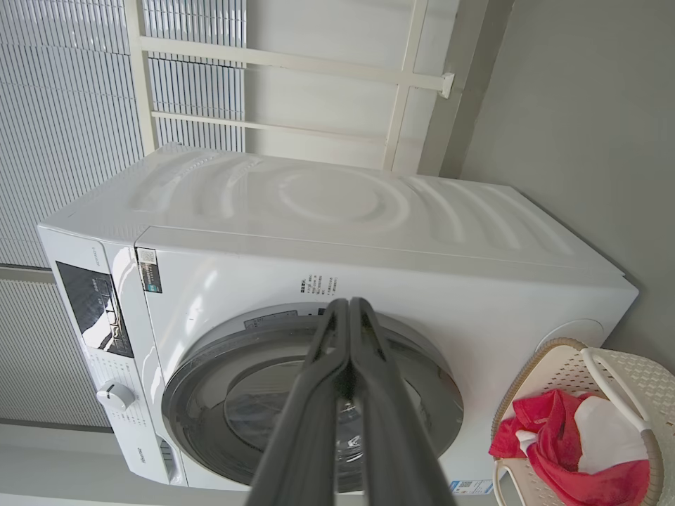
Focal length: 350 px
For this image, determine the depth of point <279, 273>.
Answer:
0.452 metres
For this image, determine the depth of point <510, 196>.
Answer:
0.829 metres
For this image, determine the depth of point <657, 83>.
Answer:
0.518 metres
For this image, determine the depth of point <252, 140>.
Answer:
1.389 metres
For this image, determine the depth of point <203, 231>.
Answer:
0.483 metres
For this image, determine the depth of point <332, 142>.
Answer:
1.422 metres
